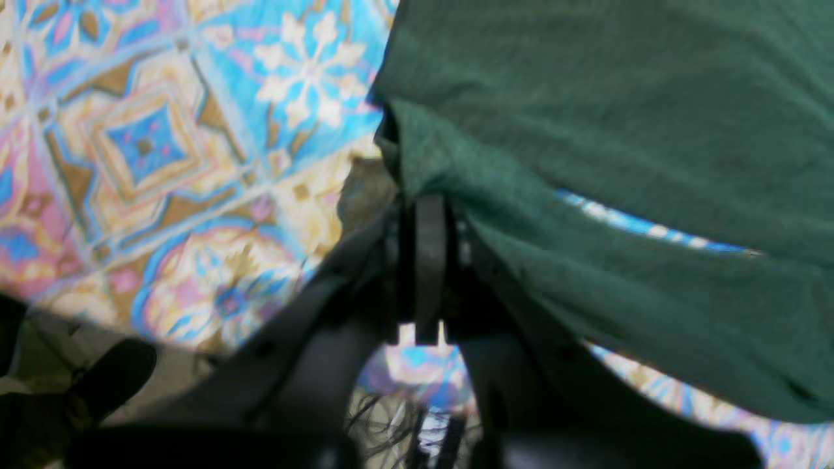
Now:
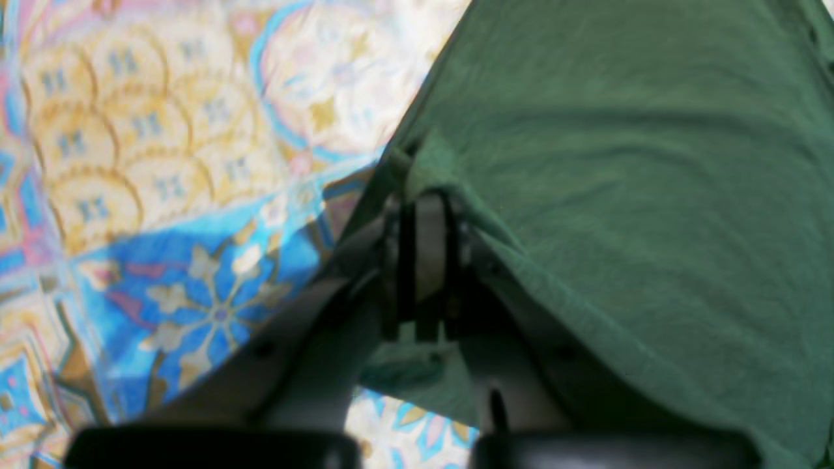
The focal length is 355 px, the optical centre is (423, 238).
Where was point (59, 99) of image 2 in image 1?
out of view
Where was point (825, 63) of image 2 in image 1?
out of view
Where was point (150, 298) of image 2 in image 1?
[255, 61]
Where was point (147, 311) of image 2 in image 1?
[254, 71]
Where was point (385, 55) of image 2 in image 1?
out of view
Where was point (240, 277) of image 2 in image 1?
[320, 43]
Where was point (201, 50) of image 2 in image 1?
out of view
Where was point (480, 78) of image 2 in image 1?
out of view
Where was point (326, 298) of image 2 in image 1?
on the gripper
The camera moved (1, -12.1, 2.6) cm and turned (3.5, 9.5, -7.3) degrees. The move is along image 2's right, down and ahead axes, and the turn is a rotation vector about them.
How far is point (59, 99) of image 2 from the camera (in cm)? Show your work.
Match in image 1: out of view, so can't triangulate
Depth by eye ≈ 14.5 cm
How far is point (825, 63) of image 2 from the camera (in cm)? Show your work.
Match in image 1: out of view, so can't triangulate
Depth by eye ≈ 34.5 cm
